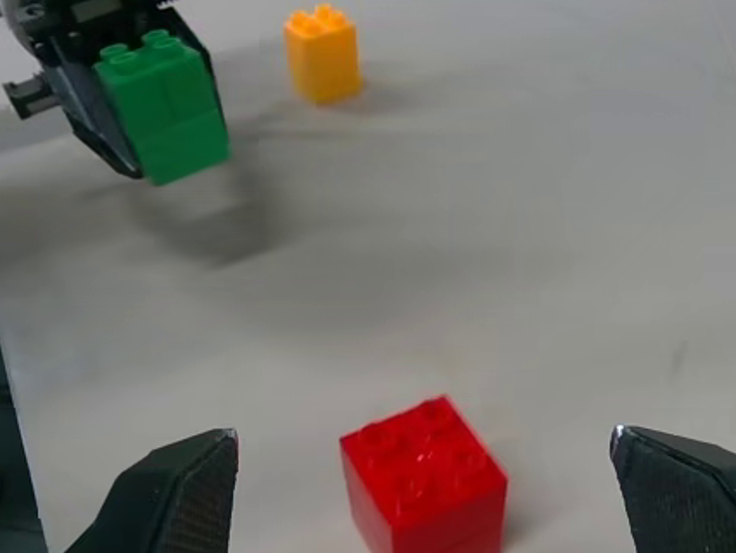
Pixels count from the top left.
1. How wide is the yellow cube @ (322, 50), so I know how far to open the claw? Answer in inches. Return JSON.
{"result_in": 1.6}
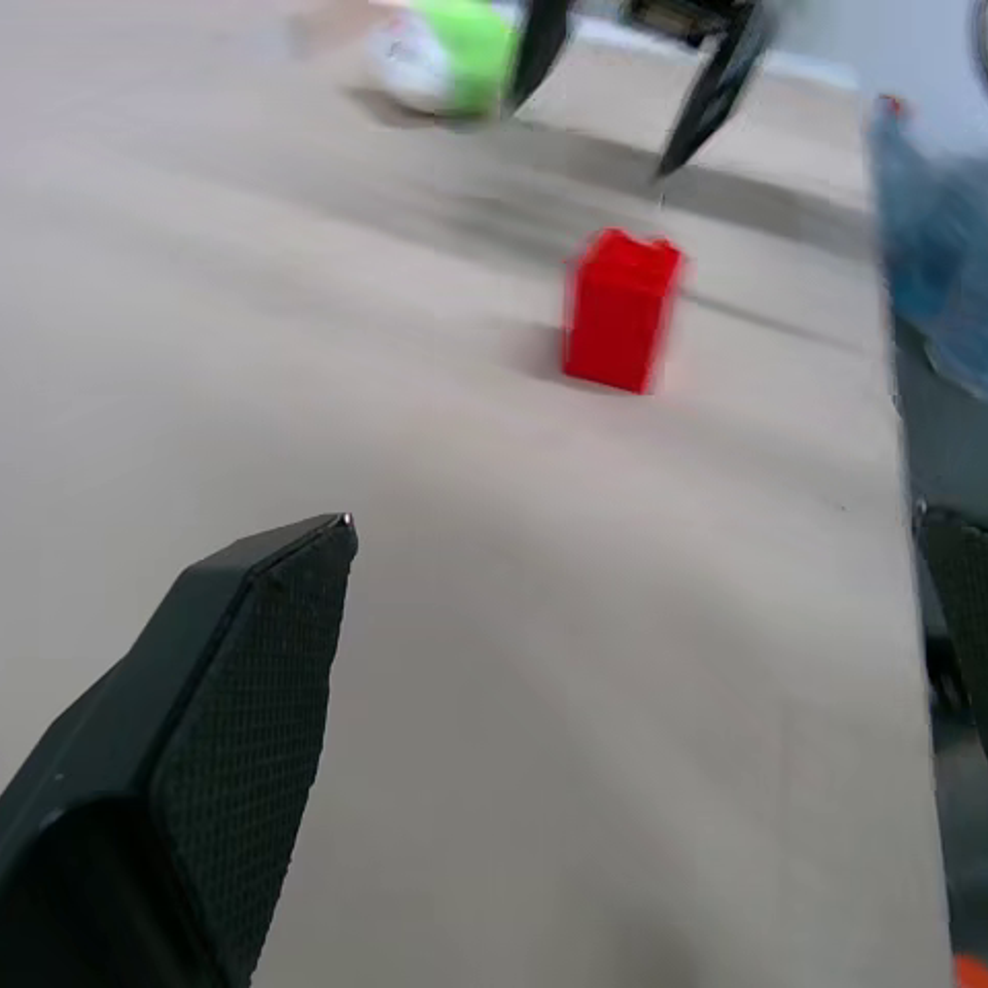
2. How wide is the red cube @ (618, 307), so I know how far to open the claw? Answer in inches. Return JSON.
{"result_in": 1.2}
